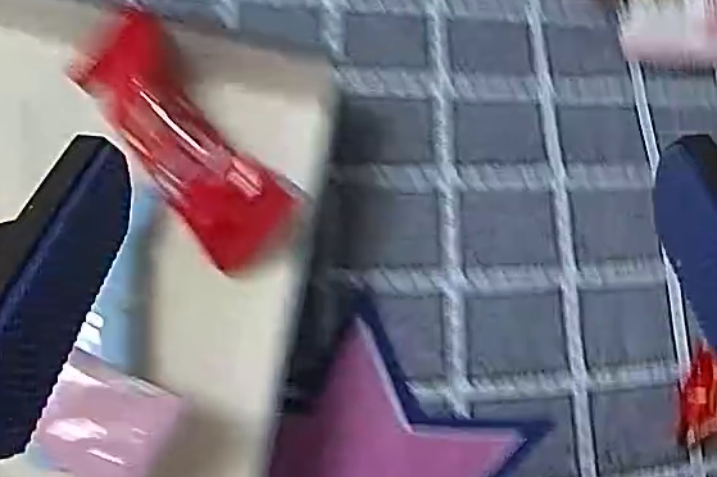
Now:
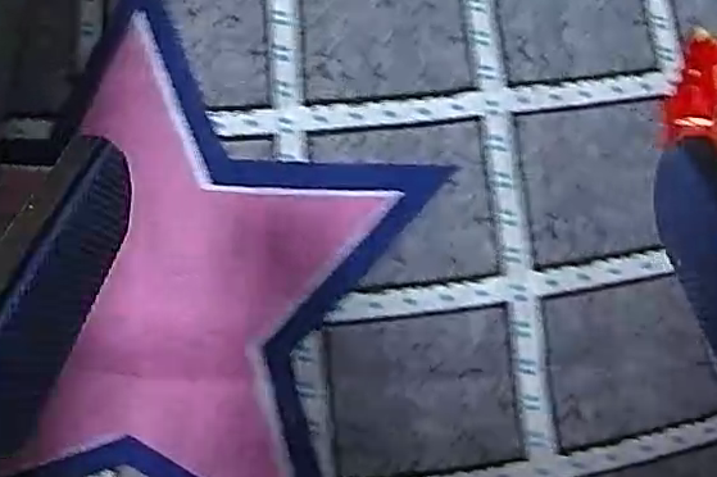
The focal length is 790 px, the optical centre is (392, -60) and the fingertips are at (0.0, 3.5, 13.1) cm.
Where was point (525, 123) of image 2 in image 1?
[596, 396]
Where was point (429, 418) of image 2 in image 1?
out of view
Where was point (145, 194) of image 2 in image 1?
[367, 432]
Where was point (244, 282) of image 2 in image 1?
out of view
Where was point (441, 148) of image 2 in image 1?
[549, 411]
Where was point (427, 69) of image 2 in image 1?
[541, 360]
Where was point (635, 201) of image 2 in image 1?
[655, 438]
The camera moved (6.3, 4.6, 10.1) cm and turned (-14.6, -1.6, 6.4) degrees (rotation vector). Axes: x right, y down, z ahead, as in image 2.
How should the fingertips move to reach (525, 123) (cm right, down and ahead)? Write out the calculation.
Match in image 1: (596, 396)
Lens distortion: too large to triangulate
Depth: about 16.1 cm
Right of the camera = (x - centre x) * depth / focal length = (525 - 392) * 16.1 / 790 = 2.7 cm
Down from the camera = (y - centre y) * depth / focal length = (123 - (-60)) * 16.1 / 790 = 3.7 cm
Offset = (right, down, depth) - fingertips = (2.7, 3.7, 16.1) - (0.0, 3.5, 13.1) = (2.7, 0.2, 3.0) cm
Would closing now pinch that exact spot? no
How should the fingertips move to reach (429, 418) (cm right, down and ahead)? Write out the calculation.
Match in image 1: out of view, so can't triangulate
Depth: about 13.1 cm
Right of the camera: about 0.7 cm
Down from the camera: about 9.1 cm
Offset = (right, down, depth) - fingertips = (0.7, 9.1, 13.1) - (0.0, 3.5, 13.1) = (0.7, 5.6, 0.0) cm
Would closing now pinch that exact spot? no
